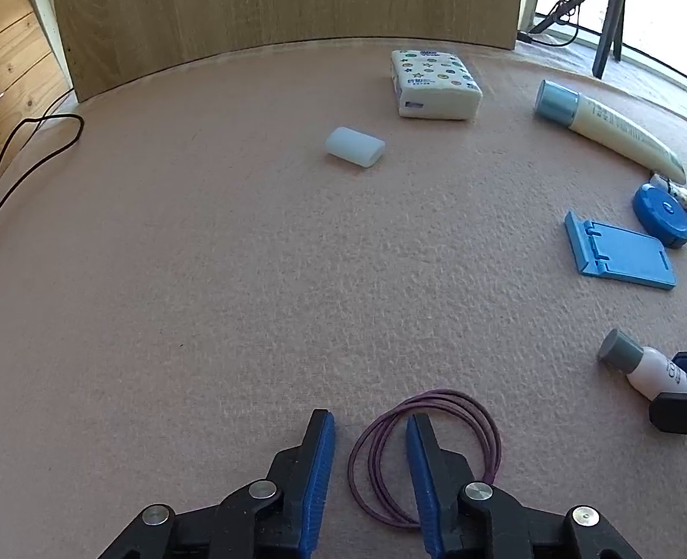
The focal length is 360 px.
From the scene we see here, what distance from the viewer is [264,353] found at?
141mm

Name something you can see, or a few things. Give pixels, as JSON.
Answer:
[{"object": "purple hair ties", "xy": [377, 455]}]

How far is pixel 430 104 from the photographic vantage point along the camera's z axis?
214mm

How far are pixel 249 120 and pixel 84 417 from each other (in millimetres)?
216

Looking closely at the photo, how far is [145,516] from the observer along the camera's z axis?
62 mm

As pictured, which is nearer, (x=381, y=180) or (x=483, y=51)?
(x=381, y=180)

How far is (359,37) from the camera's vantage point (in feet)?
1.103

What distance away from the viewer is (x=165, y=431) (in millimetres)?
124

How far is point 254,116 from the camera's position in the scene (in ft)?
0.794

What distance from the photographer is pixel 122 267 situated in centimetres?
17.3

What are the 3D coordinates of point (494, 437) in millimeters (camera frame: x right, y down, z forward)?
(56, 58, 115)

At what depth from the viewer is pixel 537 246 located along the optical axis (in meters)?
0.163

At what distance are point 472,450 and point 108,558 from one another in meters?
0.120

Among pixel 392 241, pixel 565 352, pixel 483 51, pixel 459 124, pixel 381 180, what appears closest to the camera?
pixel 565 352

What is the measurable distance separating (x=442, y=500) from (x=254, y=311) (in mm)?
109

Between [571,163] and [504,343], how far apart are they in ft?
0.514

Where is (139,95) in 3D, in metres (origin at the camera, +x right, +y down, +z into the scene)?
(-0.222, -0.206, 0.309)
